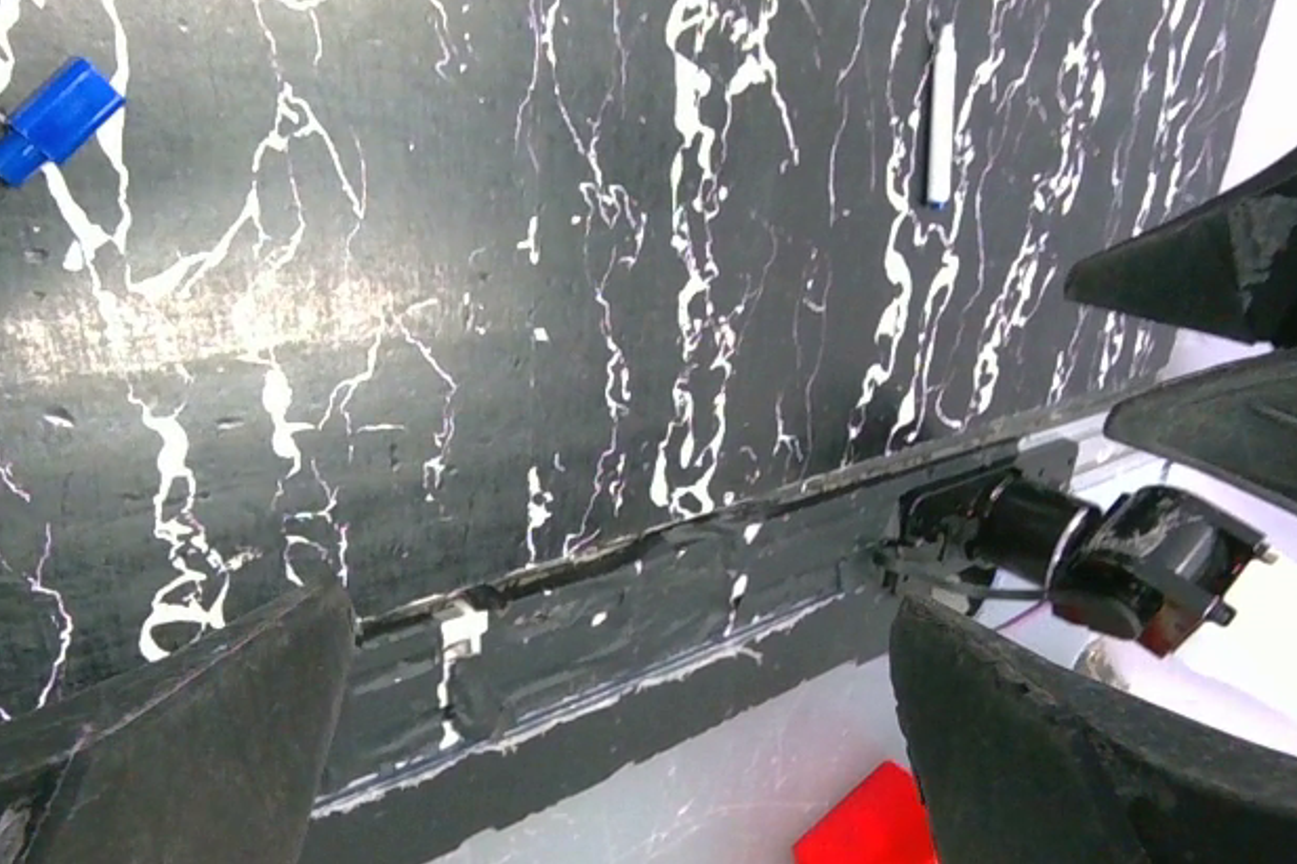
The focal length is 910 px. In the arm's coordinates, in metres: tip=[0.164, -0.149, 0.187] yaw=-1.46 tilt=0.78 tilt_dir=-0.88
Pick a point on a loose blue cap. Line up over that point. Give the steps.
Loose blue cap: pixel (53, 122)
Where the gripper would land: (249, 329)
Offset right in the image ≈ -0.037 m
Offset up in the image ≈ 0.062 m
Image right, in the arm's axes = (cos(yaw), sin(yaw)) = (cos(-1.46), sin(-1.46)) = (0.111, -0.994)
Image up, in the arm's axes = (-sin(yaw), cos(yaw)) = (0.994, 0.111)
Move = offset right × image right + offset up × image up = -0.037 × (0.111, -0.994) + 0.062 × (0.994, 0.111) = (0.058, 0.044) m
Target = tip + move = (0.164, -0.149) + (0.058, 0.044) = (0.222, -0.105) m
Distance to move = √(0.058² + 0.044²) = 0.073 m
Lined up to begin with (within 0.02 m)? 0.073 ≥ 0.02, so no
